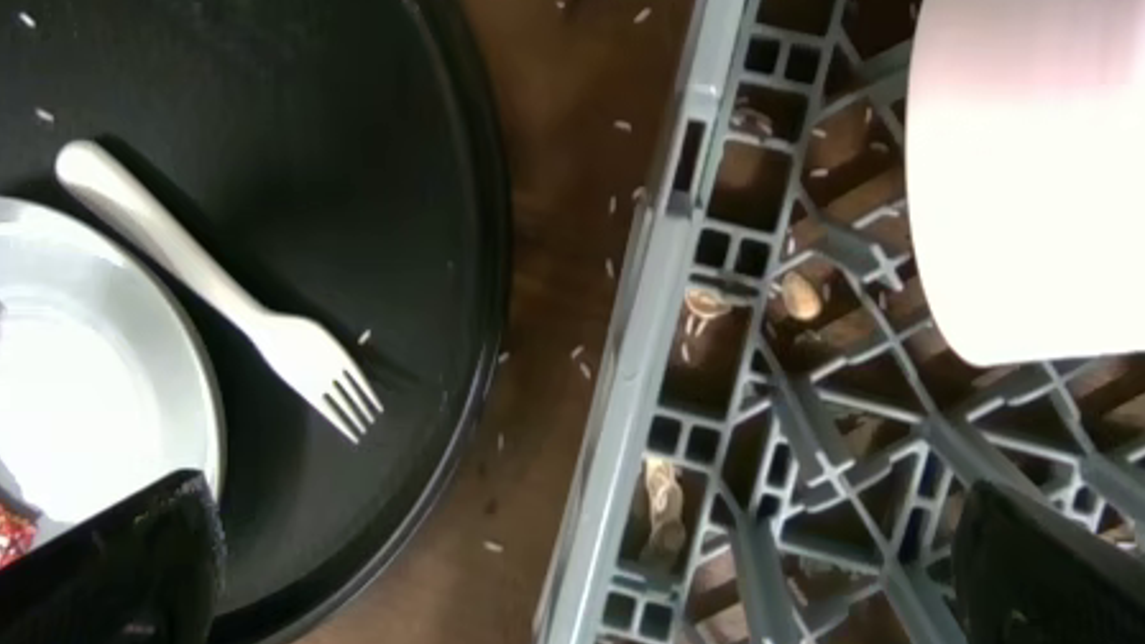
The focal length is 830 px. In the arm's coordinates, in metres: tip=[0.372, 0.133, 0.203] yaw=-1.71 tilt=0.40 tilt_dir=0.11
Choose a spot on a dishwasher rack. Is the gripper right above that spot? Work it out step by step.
Dishwasher rack: pixel (665, 305)
Going straight down, the gripper lands at: (625, 339)
Gap right in the picture ≈ 0.010 m
Gap up in the picture ≈ 0.008 m
Picture right, in the arm's axes = (cos(yaw), sin(yaw)) = (cos(-1.71), sin(-1.71)) = (-0.139, -0.990)
Picture up, in the arm's axes = (-sin(yaw), cos(yaw)) = (0.990, -0.139)
Move = gap right × picture right + gap up × picture up = 0.010 × (-0.139, -0.990) + 0.008 × (0.990, -0.139) = (0.007, -0.011) m
Target = tip + move = (0.372, 0.133) + (0.007, -0.011) = (0.379, 0.122) m
Distance to move = √(0.007² + (-0.011)²) = 0.013 m
Lined up (within 0.02 m)? 0.013 < 0.02, so yes
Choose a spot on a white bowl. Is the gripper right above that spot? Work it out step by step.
White bowl: pixel (1082, 141)
Going straight down, the gripper lands at: (625, 339)
Gap right in the picture ≈ 0.095 m
Gap up in the picture ≈ 0.048 m
Picture right, in the arm's axes = (cos(yaw), sin(yaw)) = (cos(-1.71), sin(-1.71)) = (-0.139, -0.990)
Picture up, in the arm's axes = (-sin(yaw), cos(yaw)) = (0.990, -0.139)
Move = gap right × picture right + gap up × picture up = 0.095 × (-0.139, -0.990) + 0.048 × (0.990, -0.139) = (0.034, -0.101) m
Target = tip + move = (0.372, 0.133) + (0.034, -0.101) = (0.406, 0.032) m
Distance to move = √(0.034² + (-0.101)²) = 0.107 m
Lined up (within 0.02 m)? 0.107 ≥ 0.02, so no
